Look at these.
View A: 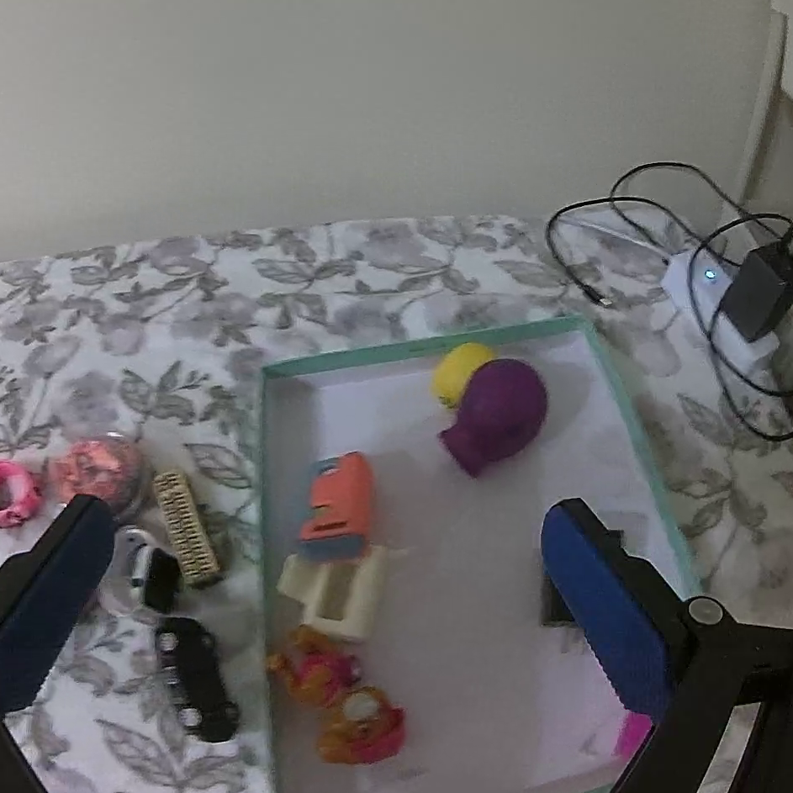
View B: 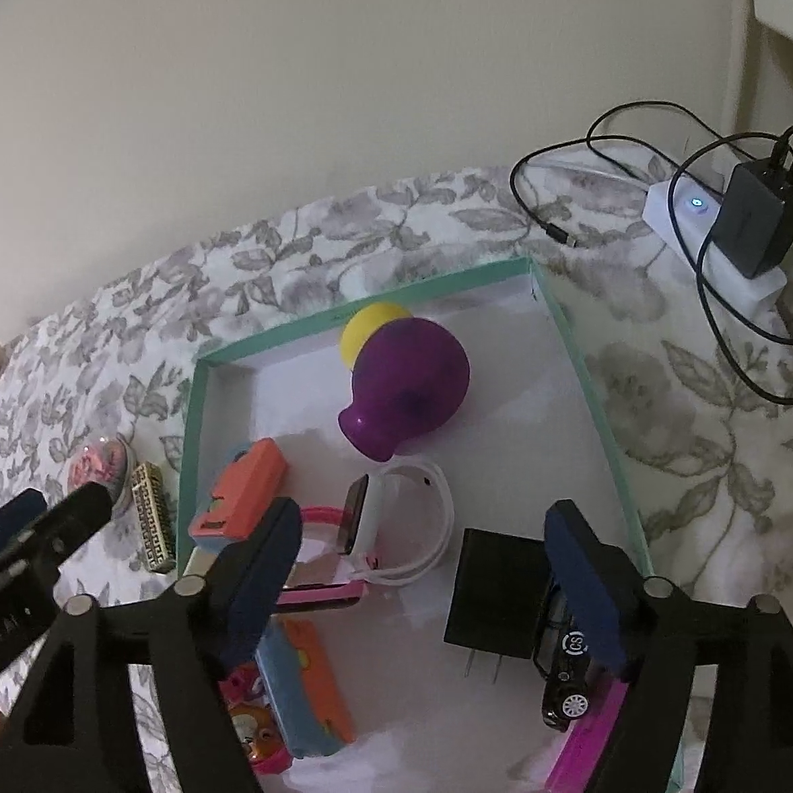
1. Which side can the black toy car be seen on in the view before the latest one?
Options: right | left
left
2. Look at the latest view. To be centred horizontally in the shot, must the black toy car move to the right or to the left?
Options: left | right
left
